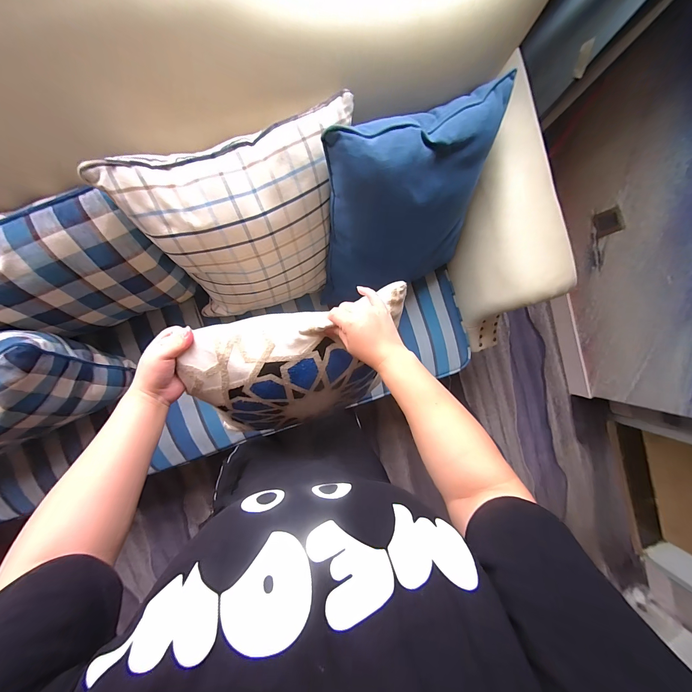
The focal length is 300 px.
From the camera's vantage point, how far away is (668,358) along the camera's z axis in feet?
3.616

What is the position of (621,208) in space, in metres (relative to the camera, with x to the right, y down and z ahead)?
(0.985, -0.492, 1.057)

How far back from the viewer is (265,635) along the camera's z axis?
0.612 feet

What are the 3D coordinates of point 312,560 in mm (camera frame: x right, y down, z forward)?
(-25, 163, 225)

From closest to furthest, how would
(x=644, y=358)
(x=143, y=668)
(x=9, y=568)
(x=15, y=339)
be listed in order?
1. (x=143, y=668)
2. (x=9, y=568)
3. (x=15, y=339)
4. (x=644, y=358)

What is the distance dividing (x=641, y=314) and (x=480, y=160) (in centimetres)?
99.5

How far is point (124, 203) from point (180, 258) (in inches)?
5.01

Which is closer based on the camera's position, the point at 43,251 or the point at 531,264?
the point at 43,251

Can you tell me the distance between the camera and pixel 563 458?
1.662 metres

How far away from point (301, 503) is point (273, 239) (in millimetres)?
501

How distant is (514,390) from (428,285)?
965 millimetres

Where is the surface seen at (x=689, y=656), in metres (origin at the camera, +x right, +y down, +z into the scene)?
(1.874, 1.694, 1.614)

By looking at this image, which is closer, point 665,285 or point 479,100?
point 479,100

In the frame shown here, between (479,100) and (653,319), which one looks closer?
(479,100)

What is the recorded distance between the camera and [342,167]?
0.517 m

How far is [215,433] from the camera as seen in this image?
35.57 inches

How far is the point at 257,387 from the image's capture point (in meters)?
0.487

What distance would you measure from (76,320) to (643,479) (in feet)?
9.364

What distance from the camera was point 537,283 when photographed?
31.10 inches

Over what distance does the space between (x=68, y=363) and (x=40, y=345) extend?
0.094 meters

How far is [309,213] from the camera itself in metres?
0.611

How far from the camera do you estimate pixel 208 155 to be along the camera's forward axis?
522 mm

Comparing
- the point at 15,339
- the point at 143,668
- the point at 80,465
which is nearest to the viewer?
the point at 143,668
